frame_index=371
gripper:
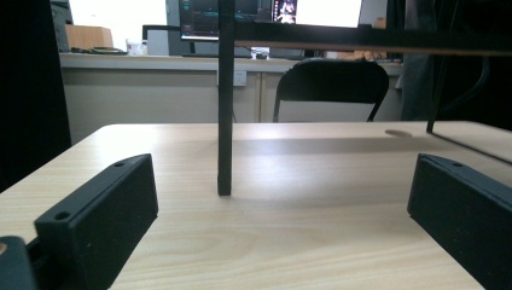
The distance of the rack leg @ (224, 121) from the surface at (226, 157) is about 3.0 centimeters.
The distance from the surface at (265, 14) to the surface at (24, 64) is 130.7 centimeters.
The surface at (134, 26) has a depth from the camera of 343.7 centimeters.
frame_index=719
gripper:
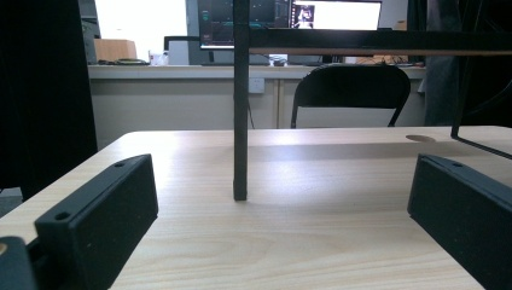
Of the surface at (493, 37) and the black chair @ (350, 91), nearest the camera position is the surface at (493, 37).
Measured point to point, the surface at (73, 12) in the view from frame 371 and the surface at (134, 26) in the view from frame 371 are 77.7 centimeters apart.
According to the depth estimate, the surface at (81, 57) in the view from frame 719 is 110.0 centimeters from the camera.
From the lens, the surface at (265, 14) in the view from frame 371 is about 171.7 centimeters away.
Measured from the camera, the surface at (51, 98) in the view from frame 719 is 107.7 centimeters away.
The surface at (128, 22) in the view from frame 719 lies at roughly 355.9 centimeters from the camera.
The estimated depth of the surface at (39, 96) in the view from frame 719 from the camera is 105.9 centimeters.
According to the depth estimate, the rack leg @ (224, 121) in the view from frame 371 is 20.2 centimeters from the camera.
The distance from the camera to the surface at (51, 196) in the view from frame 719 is 24.7 centimeters.
